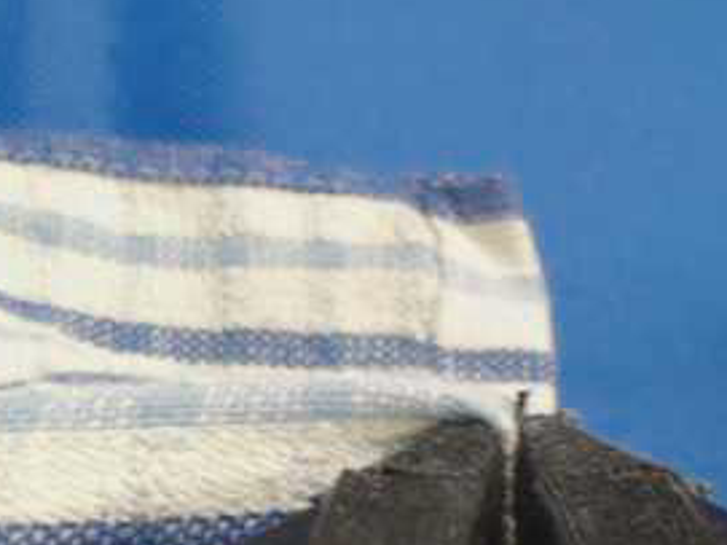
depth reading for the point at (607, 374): 0.247 meters
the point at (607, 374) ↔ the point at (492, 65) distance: 0.053 meters
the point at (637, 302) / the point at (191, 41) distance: 0.077 meters
